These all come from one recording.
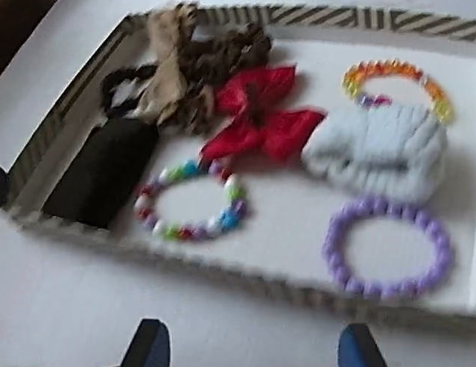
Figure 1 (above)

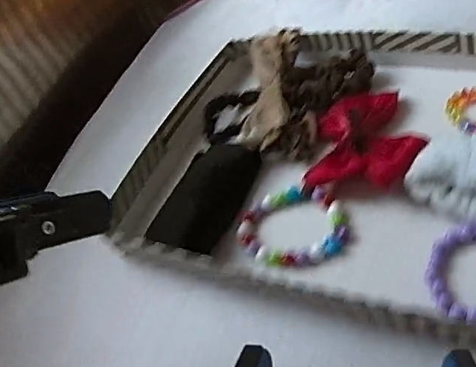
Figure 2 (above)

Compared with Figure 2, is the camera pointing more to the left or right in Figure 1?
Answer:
right
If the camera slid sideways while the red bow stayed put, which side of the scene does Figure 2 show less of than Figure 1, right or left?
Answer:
right
